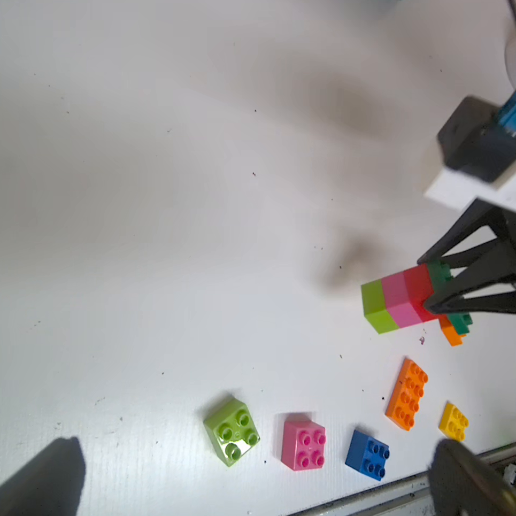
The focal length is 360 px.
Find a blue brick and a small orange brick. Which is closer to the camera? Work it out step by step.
Blue brick: at (367, 452), depth ≈ 33.5 cm
Small orange brick: at (413, 379), depth ≈ 39.0 cm
Comparison: 33.5 < 39.0
Closer: blue brick
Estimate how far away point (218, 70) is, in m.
0.313
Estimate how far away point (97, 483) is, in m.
0.239
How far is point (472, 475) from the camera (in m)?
0.078
